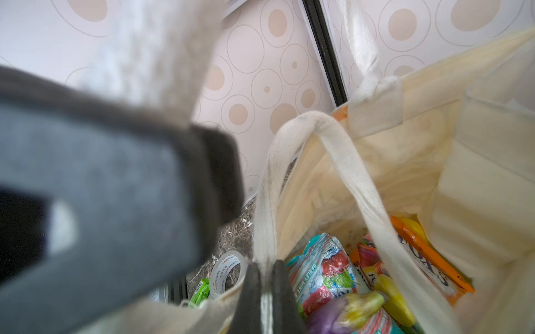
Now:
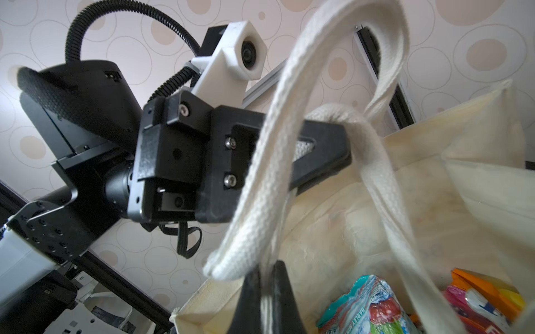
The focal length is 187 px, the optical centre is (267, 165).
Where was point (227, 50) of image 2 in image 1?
out of view
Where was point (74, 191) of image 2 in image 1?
moved
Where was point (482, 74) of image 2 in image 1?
[397, 43]
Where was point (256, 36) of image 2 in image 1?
moved
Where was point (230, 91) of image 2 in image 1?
moved
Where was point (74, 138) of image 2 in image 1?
out of view
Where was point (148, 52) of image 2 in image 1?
out of view
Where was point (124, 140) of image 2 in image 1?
moved
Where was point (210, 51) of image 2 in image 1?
moved
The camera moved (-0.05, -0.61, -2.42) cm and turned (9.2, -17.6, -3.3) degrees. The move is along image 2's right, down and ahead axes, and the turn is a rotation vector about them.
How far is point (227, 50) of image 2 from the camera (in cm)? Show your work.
Match in image 1: out of view, so can't triangulate
Estimated depth ≈ 13.7 cm
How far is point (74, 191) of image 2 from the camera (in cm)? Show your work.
Match in image 1: it moved, so can't triangulate
Estimated depth ≈ 14.8 cm
